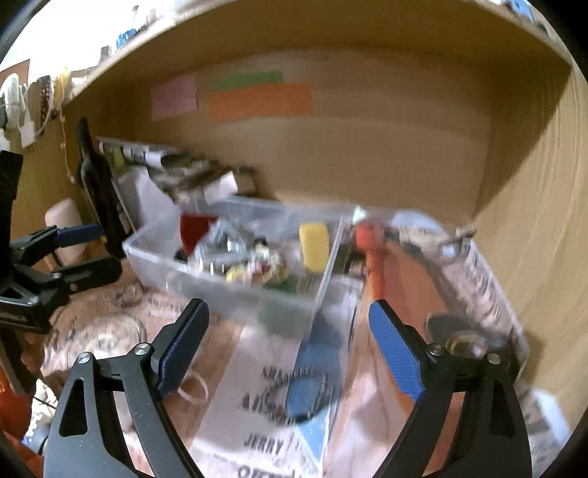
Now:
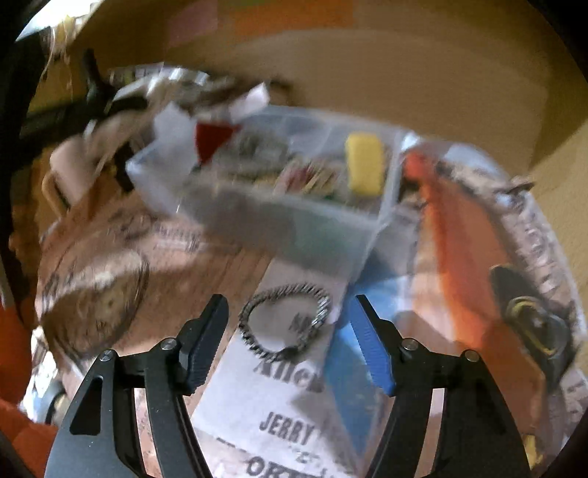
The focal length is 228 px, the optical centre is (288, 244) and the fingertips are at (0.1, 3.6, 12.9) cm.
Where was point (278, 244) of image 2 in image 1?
[247, 318]
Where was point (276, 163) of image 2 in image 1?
[244, 253]
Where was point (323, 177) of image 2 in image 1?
[279, 268]
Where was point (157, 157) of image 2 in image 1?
[147, 239]
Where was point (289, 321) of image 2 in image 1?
[259, 371]
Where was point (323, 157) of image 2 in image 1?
[283, 238]
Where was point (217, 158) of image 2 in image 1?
[199, 251]
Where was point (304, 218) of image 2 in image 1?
[265, 301]
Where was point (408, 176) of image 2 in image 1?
[356, 246]
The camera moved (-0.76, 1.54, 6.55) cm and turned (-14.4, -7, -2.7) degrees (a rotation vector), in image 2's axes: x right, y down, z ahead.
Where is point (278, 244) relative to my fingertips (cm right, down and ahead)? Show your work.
Match in image 1: (247, 318)
Lens distortion: too large to triangulate
Depth by eye ≈ 17.6 cm
Right of the camera = (x - centre x) × depth / focal length = (278 - 288) × 17.6 / 228 = -0.8 cm
Down from the camera = (y - centre y) × depth / focal length = (244 - 244) × 17.6 / 228 = 0.0 cm
From the fingertips = (right, down, depth) - fingertips = (-0.8, 0.0, 17.6) - (0.1, 3.6, 12.9) = (-0.9, -3.6, 4.7) cm
Would the fingertips close on that exact spot? no
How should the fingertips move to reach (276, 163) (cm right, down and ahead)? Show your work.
Match in image 1: (244, 253)
Lens distortion: too large to triangulate
Depth by eye ≈ 18.6 cm
Right of the camera ≈ -1.0 cm
Down from the camera ≈ -6.9 cm
From the fingertips = (right, down, depth) - fingertips = (-1.0, -6.9, 18.6) - (0.1, 3.6, 12.9) = (-1.1, -10.5, 5.7) cm
Would the fingertips close on that exact spot? no
